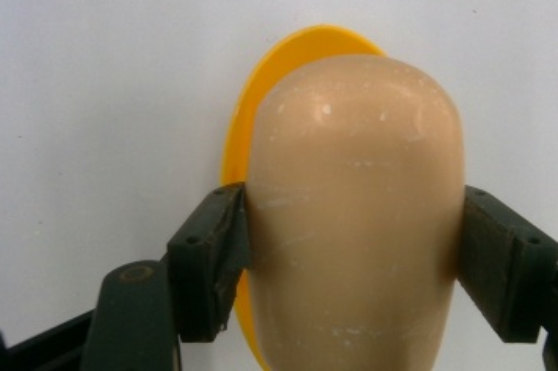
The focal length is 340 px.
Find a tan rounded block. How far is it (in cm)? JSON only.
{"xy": [356, 179], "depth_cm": 7.1}
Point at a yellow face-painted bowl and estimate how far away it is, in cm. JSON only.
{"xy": [322, 41], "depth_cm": 16.3}
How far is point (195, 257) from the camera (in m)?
0.063
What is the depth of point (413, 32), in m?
0.176
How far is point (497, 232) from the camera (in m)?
0.072
